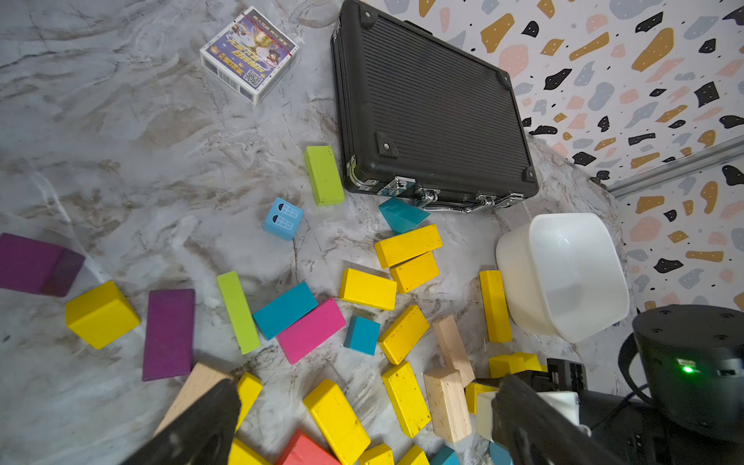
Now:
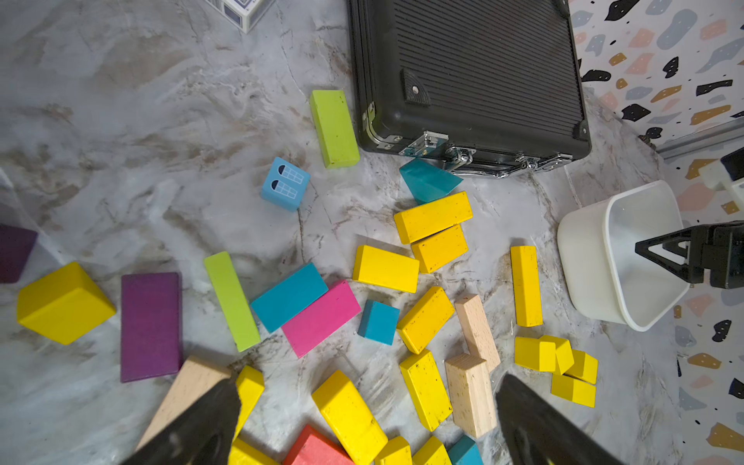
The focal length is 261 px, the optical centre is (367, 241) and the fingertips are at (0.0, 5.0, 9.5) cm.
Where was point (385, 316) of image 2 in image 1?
[367, 329]
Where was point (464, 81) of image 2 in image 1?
[426, 139]
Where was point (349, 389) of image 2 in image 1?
[336, 391]
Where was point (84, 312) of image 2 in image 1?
[117, 321]
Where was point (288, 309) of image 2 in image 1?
[283, 320]
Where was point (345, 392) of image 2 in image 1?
[332, 393]
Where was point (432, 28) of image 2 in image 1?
[400, 101]
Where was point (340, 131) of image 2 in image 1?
[328, 177]
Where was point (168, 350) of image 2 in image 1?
[182, 354]
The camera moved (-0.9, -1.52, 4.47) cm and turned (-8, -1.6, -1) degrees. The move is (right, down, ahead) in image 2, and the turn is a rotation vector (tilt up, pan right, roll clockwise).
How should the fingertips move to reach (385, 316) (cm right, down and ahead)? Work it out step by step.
In image 1: (367, 329)
Lens distortion: small
Corrected for the turn = (367, 329) rotated by (8, 1.6, 1) degrees = (373, 290)
Shift in y = 290 − 316 = -26 px
Pixels from centre = 290 − 241 = 49 px
Depth = (focal length × move down − pixels from centre × move ahead) / shift = (261 × (-1.52) − 49 × 4.47) / (-26) = (-396.72 − 219.03) / (-26) = -615.75 / (-26) = 23.7 cm
Right of the camera ≈ 1.6 cm
Down from the camera ≈ 6.3 cm
From the fingertips = (right, down, depth) − fingertips = (1.6, 6.3, 23.7) − (0.0, 5.0, 9.5) = (1.6, 1.3, 14.2) cm
Between the fingers? no
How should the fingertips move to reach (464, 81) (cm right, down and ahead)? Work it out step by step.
In image 1: (426, 139)
Lens distortion: small
Corrected for the turn = (426, 139) rotated by (8, 1.6, 1) degrees = (440, 95)
Shift in x = 440 − 464 = -24 px
Pixels from centre = 440 − 367 = 73 px
Depth = (focal length × move right − pixels from centre × move ahead) / shift = (261 × (-0.9) − 73 × 4.47) / (-24) = (-234.9 − 326.31) / (-24) = -561.21 / (-24) = 23.4 cm
Right of the camera ≈ 8.7 cm
Down from the camera ≈ -13.4 cm
From the fingertips = (right, down, depth) − fingertips = (8.7, -13.4, 23.4) − (0.0, 5.0, 9.5) = (8.7, -18.4, 13.9) cm
Between the fingers? no
